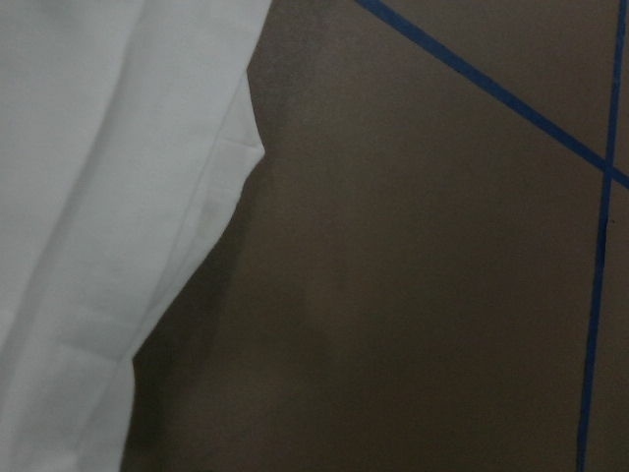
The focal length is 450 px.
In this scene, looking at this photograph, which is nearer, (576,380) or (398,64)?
(398,64)

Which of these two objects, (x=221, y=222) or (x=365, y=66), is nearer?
(x=221, y=222)

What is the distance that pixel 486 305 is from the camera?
259 millimetres

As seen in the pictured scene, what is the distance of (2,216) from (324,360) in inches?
5.40

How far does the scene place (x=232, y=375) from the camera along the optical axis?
0.18 metres

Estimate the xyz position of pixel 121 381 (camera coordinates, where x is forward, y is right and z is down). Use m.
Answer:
(0.160, -0.068, 0.052)

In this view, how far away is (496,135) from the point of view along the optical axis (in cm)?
28.2

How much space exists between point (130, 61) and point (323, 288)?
0.405ft

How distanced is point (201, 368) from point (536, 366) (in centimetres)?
20.3

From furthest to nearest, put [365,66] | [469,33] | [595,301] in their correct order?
1. [595,301]
2. [469,33]
3. [365,66]

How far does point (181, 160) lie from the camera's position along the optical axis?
17.2 cm

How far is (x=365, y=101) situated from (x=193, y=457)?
0.18 m

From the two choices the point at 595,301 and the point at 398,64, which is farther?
the point at 595,301

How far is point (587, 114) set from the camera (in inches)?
13.11

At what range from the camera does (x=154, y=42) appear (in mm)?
178

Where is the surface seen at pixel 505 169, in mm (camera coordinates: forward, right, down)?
(282, 118, -40)

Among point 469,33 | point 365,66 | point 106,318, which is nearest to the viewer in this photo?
point 106,318

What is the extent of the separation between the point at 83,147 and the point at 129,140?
1.6 cm

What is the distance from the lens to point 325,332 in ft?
0.68

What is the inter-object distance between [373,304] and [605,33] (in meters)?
0.31

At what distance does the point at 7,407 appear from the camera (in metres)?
0.14

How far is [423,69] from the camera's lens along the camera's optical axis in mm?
258

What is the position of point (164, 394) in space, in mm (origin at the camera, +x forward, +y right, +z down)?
(172, -57, 61)
